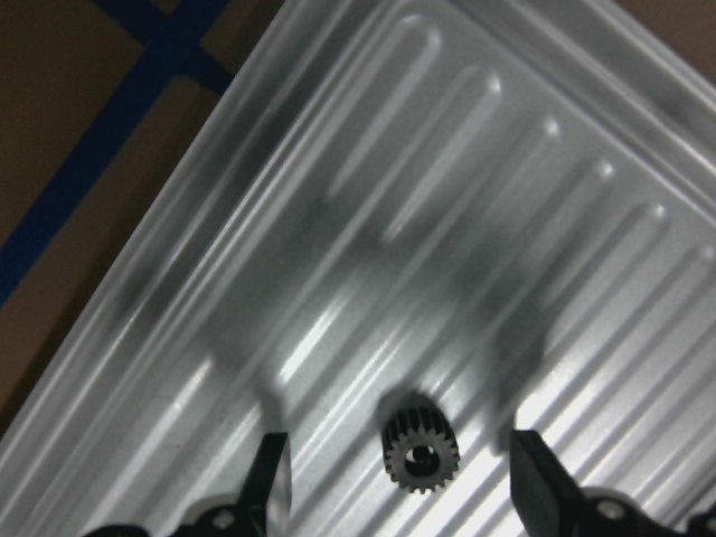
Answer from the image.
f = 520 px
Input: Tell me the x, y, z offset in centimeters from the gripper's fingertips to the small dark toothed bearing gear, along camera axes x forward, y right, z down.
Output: (-1.3, 0.5, -0.5)
